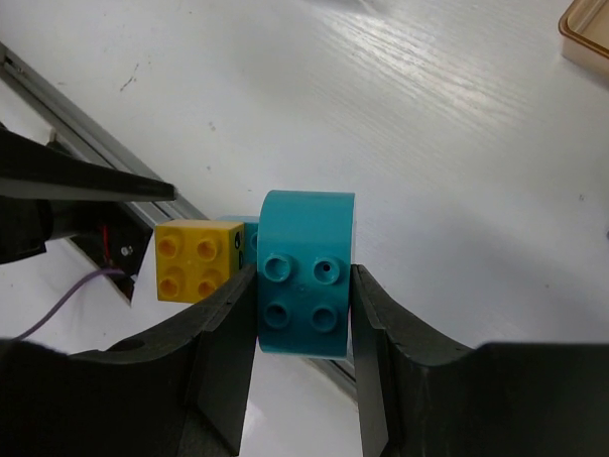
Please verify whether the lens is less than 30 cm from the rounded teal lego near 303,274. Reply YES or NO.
YES

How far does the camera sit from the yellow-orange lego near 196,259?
Approximately 15.7 cm

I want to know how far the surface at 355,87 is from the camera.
Approximately 30.1 cm

